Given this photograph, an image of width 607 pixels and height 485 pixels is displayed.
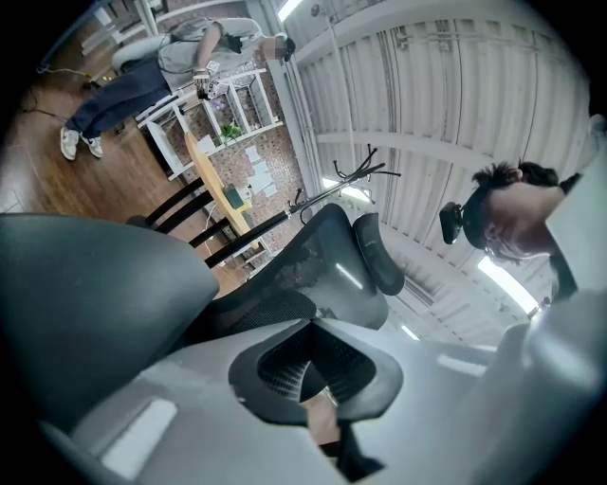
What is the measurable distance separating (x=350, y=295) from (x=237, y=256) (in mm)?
2925

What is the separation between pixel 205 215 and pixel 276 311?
2.718 m

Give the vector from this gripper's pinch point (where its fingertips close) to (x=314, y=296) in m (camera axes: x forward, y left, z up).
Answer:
(0.258, -0.012, -0.086)

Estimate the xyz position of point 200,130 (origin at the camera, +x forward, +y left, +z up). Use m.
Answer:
(1.687, 1.781, 1.927)

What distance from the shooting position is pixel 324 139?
2.237 metres

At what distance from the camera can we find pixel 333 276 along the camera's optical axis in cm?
40.3

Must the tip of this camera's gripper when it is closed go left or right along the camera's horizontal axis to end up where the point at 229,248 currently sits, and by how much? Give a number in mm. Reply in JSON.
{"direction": "left", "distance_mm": 351}

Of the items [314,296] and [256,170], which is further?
[256,170]

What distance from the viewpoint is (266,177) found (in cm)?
112.3

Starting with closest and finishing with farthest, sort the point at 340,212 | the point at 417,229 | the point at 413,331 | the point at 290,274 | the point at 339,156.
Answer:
the point at 290,274 → the point at 340,212 → the point at 417,229 → the point at 339,156 → the point at 413,331

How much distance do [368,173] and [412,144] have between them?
1150 mm

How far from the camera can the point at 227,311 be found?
265mm

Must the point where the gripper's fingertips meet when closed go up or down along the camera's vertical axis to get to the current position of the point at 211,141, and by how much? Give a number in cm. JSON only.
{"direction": "up", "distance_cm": 68.2}

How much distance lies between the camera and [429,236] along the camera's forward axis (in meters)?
1.838

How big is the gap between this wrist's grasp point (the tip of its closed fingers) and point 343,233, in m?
0.352

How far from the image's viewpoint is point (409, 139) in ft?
3.895

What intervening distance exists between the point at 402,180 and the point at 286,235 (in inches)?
106.25

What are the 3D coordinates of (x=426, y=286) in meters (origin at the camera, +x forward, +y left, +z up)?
(2.267, -2.335, -0.822)

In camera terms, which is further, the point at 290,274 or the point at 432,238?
the point at 432,238

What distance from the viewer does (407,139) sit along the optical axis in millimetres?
1206

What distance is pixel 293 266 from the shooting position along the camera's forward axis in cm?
34.7

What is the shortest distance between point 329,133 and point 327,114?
42.5 cm

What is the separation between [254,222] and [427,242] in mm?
3333

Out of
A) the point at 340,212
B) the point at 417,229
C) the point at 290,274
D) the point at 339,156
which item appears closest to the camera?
the point at 290,274

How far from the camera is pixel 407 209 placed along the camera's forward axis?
1.963 metres

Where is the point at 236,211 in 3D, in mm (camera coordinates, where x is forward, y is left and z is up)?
(953, 502, 237)

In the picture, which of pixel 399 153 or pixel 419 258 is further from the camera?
pixel 419 258
